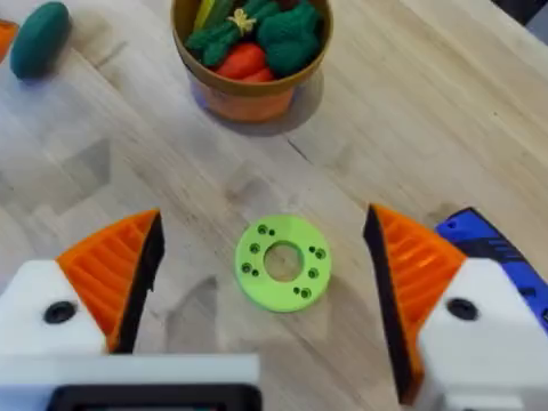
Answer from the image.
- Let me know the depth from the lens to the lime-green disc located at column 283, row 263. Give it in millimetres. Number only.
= 391
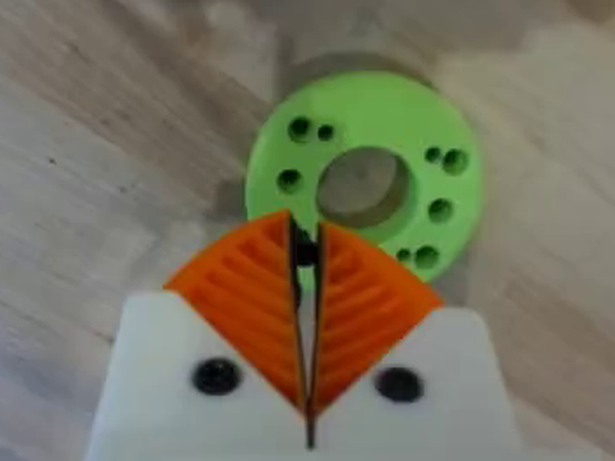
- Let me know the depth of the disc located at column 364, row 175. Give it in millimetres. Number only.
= 252
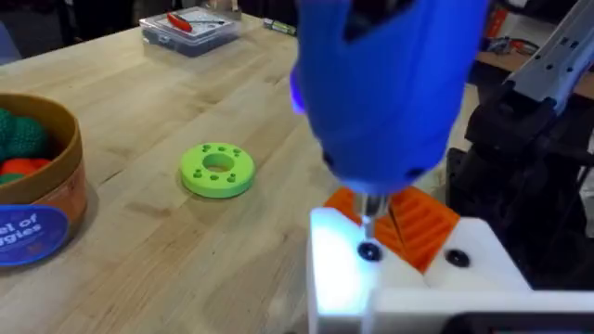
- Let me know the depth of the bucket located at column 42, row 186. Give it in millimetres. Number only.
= 246
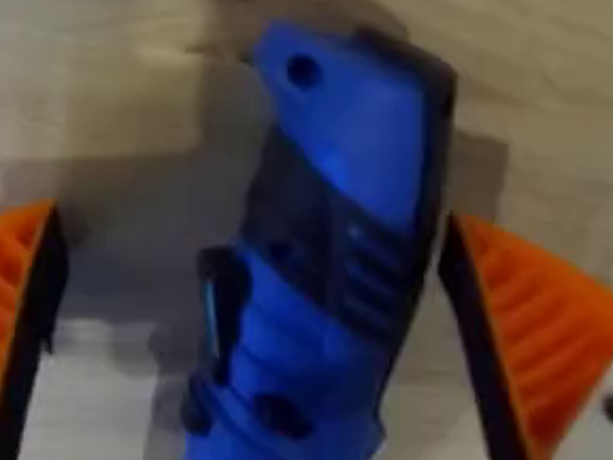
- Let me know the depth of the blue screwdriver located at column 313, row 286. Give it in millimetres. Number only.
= 172
